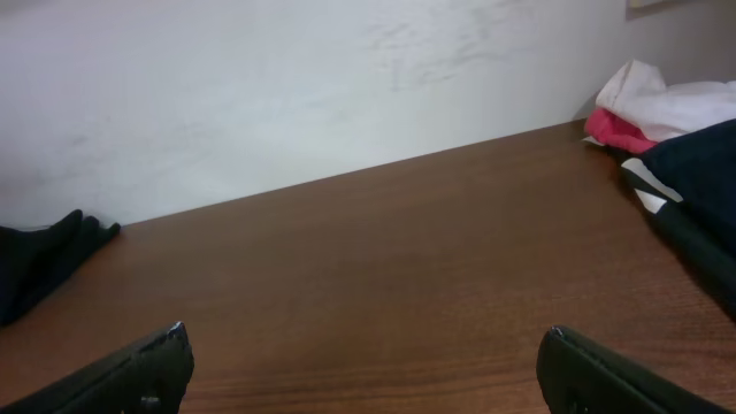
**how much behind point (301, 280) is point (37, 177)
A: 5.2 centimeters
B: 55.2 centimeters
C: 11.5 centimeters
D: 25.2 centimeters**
D

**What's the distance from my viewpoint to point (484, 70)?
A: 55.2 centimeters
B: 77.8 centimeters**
A

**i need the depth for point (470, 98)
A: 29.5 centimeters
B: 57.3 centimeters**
B

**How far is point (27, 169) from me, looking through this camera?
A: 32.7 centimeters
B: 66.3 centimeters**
B

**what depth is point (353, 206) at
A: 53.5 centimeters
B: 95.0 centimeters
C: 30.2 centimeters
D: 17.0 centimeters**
A

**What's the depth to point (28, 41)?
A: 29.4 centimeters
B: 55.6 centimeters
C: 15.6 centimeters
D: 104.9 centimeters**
B

